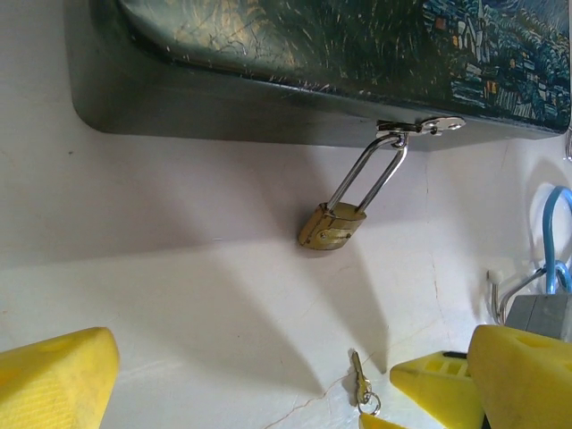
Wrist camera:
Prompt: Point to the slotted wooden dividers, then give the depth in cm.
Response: Slotted wooden dividers not found.

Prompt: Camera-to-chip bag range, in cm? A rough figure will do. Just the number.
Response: Not in frame.

Prompt: At which pixel can you see the padlock, and how far away, in cm?
Response: column 332, row 225, 18 cm

